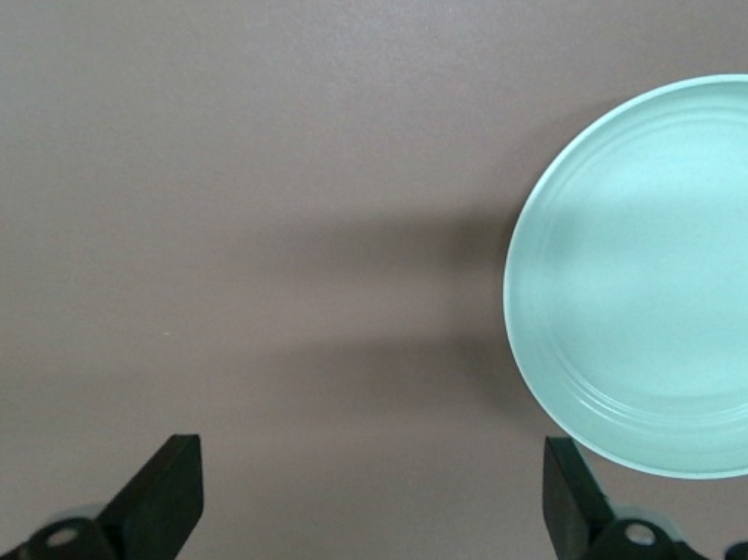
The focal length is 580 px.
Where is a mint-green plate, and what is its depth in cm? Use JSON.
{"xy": [696, 262], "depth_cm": 28.9}
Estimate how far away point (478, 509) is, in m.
0.327
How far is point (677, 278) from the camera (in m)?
0.291
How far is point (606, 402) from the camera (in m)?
0.300
